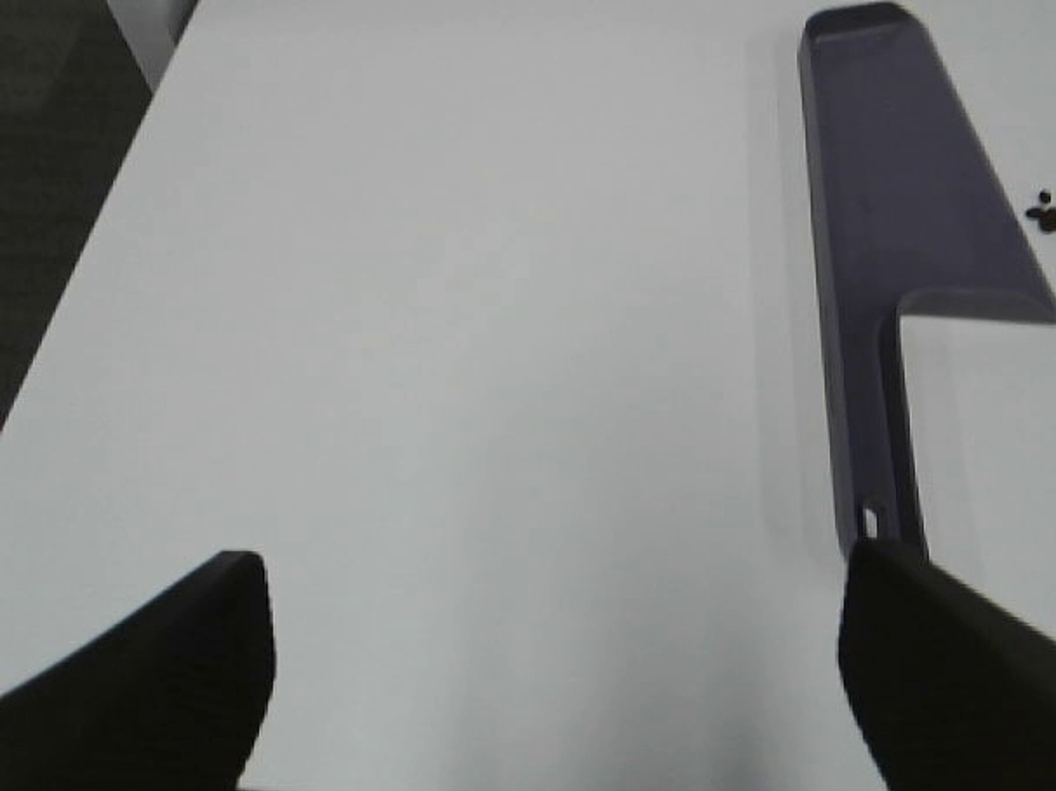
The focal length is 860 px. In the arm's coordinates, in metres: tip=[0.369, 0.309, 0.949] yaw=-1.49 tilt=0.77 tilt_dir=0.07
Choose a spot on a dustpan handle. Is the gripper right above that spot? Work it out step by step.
Dustpan handle: at (877, 470)
Spot straight below the gripper: (531, 693)
Offset right in the image ~ 0.135 m
Offset up in the image ~ 0.084 m
Image right, in the arm's axes = (cos(yaw), sin(yaw)) = (cos(-1.49), sin(-1.49)) = (0.081, -0.997)
Image up, in the arm's axes = (-sin(yaw), cos(yaw)) = (0.997, 0.081)
Move = offset right * image right + offset up * image up = 0.135 * (0.081, -0.997) + 0.084 * (0.997, 0.081) = (0.095, -0.128) m
New position = tip + move = (0.369, 0.309) + (0.095, -0.128) = (0.464, 0.181) m
Distance to move = sqrt(0.095**2 + (-0.128)**2) = 0.159 m
Lined up (within 0.02 m)? 0.159 >= 0.02, so no
